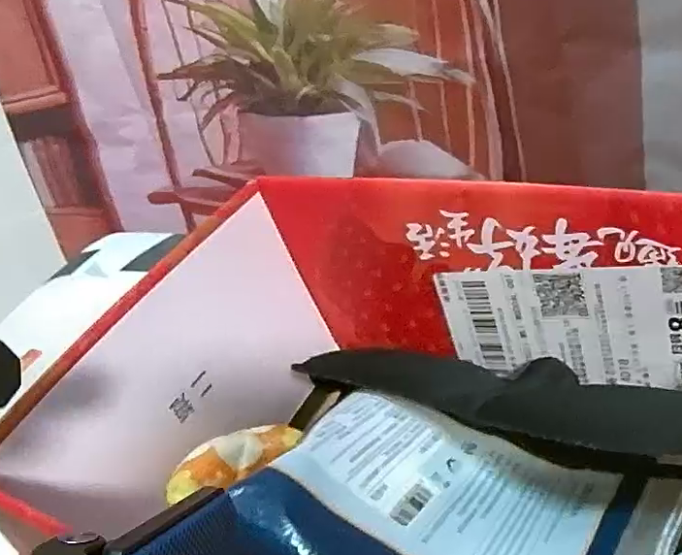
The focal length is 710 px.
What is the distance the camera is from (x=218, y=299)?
37.7cm

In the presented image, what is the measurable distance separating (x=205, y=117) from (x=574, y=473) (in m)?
0.62

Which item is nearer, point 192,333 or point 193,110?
point 192,333

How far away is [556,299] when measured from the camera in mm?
342

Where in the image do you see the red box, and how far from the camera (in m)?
(557, 217), 0.320 m

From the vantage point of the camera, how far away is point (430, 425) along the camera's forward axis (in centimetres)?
30.2

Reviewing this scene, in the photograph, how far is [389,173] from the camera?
69.2 centimetres

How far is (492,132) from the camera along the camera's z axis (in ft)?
2.00

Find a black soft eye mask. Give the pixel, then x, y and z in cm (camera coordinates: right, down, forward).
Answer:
(537, 411), at (8.1, 5.6, 28.8)

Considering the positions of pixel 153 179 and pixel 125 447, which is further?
pixel 153 179

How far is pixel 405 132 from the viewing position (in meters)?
0.66

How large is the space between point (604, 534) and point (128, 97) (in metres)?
0.75

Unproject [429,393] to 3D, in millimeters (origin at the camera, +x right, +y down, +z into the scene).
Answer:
(39, 52, 318)

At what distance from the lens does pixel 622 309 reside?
324mm

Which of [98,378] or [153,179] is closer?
[98,378]

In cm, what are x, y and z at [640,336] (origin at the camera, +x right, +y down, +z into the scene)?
(14.3, 2.8, 32.5)

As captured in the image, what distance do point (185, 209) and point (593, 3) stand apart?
1.822 ft

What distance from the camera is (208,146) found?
2.640ft

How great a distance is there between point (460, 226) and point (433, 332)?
72 mm
